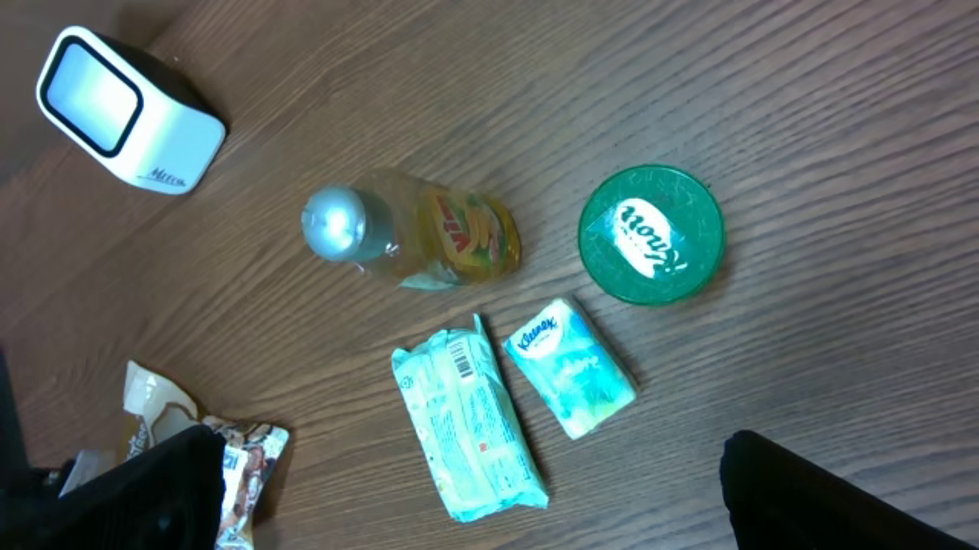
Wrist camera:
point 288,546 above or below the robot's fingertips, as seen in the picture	Below.
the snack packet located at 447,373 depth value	33.6 centimetres.
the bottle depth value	23.4 centimetres.
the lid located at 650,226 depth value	22.3 centimetres.
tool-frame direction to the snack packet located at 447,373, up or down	Down.
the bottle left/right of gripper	Left.
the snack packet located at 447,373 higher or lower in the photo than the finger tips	Higher.
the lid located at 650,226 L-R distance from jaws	7.3 centimetres to the right.
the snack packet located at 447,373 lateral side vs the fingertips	Left.
